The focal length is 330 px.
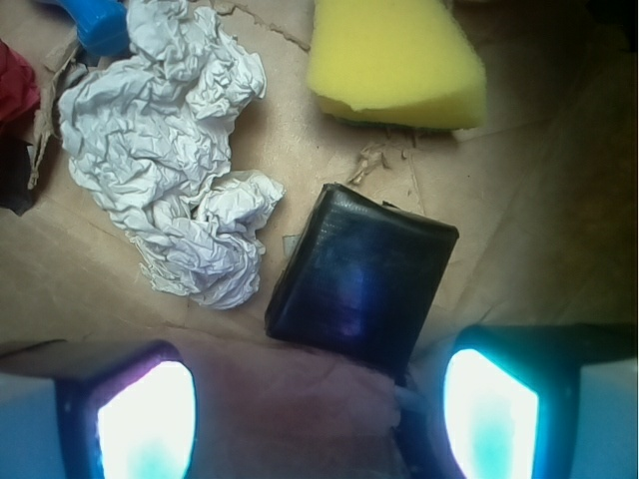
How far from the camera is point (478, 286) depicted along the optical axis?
0.108 m

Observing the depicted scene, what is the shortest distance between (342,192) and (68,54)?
0.102m

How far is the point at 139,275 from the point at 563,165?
0.143 m

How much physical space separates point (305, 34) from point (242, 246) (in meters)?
0.069

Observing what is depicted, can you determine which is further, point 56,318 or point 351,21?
point 56,318

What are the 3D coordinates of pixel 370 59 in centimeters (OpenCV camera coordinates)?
(1.6, -4.5, 7.8)

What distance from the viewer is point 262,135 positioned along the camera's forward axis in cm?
10.7

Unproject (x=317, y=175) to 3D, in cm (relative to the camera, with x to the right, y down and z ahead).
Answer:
(0.4, -2.3, 10.9)

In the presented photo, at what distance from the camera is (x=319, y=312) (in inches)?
3.45

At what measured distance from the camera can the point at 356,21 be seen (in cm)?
7.7

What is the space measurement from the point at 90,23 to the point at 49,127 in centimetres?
3.7

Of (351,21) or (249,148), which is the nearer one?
(351,21)

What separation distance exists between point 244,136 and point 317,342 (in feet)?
0.224

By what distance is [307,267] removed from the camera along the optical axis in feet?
0.283

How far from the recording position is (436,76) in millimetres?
74

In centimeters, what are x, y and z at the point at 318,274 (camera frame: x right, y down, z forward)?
(0.4, 0.8, 8.7)

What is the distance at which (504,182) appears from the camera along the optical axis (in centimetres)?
10.5

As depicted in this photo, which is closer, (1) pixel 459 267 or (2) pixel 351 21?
(2) pixel 351 21

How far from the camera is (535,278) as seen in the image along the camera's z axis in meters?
0.105

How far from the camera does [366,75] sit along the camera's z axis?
0.079 meters

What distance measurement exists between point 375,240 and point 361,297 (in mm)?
16
